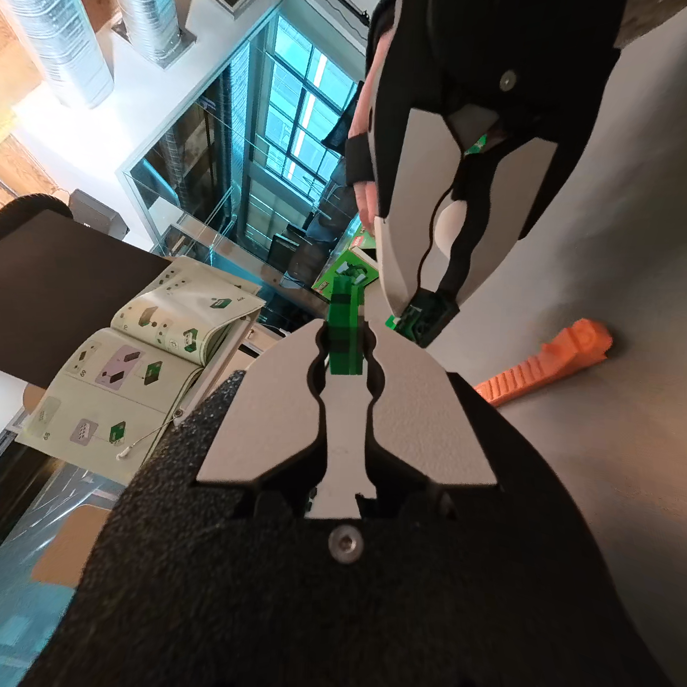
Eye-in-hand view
The photo places point column 194, row 454 at a depth of 6.8 centimetres.
The photo places point column 38, row 171 at a depth of 289.8 centimetres.
The photo places point column 568, row 69 at a depth of 10.9 centimetres.
The photo places point column 111, row 59 at a depth of 241.9 centimetres.
